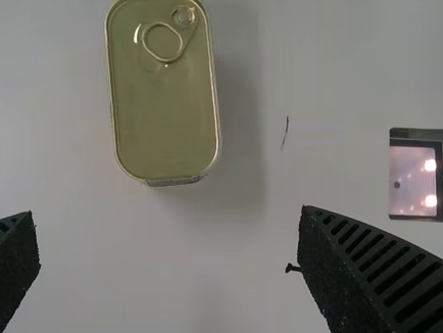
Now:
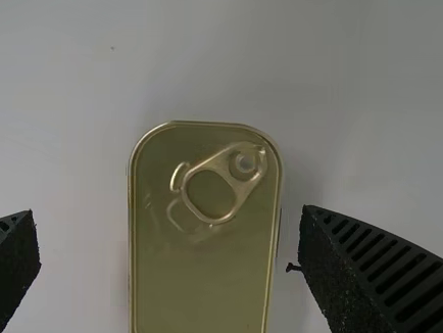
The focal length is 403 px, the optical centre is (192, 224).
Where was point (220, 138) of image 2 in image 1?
[163, 2]
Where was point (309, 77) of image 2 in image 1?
[227, 0]
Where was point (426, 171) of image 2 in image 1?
[326, 53]
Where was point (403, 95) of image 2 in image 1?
[295, 4]
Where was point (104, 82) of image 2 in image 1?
[85, 21]
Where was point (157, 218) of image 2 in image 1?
[128, 63]
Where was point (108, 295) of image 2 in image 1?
[100, 183]
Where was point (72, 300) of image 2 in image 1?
[71, 192]
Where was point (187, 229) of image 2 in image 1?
[150, 69]
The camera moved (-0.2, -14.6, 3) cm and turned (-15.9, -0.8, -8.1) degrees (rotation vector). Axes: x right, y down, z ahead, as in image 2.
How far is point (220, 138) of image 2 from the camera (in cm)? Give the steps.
In image 1: (163, 2)
Lens distortion: small
With the camera's turn undone = (163, 2) rotated by (15.9, 0.8, 8.1) degrees = (211, -177)
Disparity in y = -177 − 138 = -315 px
Pixels from centre = -177 − 224 = -401 px
Depth = (focal length × move down − pixels from centre × move ahead) ÷ disparity = (403 × (-14.6) − (-401) × 3) ÷ (-315) = (-5883.8 − (-1203)) ÷ (-315) = -4680.8 ÷ (-315) = 14.9 cm
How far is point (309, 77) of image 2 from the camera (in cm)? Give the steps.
In image 1: (227, 0)
Lens distortion: small
With the camera's turn undone = (227, 0) rotated by (15.9, 0.8, 8.1) degrees = (289, -169)
Disparity in y = -169 − 77 = -246 px
Pixels from centre = -169 − 224 = -393 px
Depth = (focal length × move down − pixels from centre × move ahead) ÷ disparity = (403 × (-14.6) − (-393) × 3) ÷ (-246) = (-5883.8 − (-1179)) ÷ (-246) = -4704.8 ÷ (-246) = 19.1 cm
